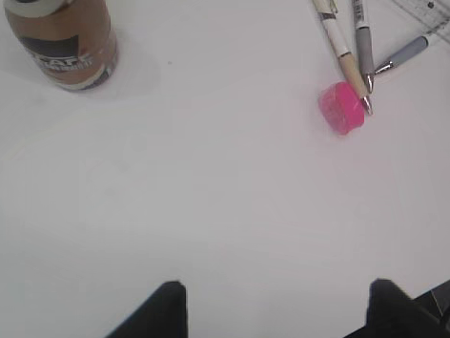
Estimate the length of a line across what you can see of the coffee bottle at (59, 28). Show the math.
Physical span ≈ 5.3 cm
Opposite edges: (19, 40), (108, 14)
Span in the image = √((108 − 19)² + (40 − 14)²) = 93 px
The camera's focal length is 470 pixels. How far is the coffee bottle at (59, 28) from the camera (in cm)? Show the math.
Distance = focal length × physical span ÷ span in the image = 470 × 5.3 ÷ 93 = 26.8 cm
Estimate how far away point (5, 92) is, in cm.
34.4
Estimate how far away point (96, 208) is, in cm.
34.9
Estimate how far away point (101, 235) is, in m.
0.347
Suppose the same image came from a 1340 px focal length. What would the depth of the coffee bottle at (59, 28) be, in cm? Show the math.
Distance = focal length × physical span ÷ span in the image = 1340 × 5.3 ÷ 93 = 76.4 cm
